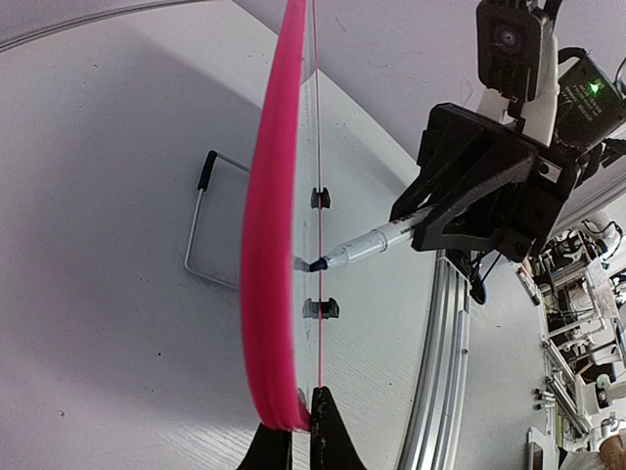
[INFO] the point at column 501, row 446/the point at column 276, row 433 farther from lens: The point at column 501, row 446
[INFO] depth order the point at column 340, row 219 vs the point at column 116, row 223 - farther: The point at column 340, row 219
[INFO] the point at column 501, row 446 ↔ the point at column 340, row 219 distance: 500mm
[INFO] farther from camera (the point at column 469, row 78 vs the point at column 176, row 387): The point at column 469, row 78
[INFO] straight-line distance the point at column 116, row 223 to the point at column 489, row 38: 318mm
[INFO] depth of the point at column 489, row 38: 129mm
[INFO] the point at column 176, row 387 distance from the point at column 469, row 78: 767mm
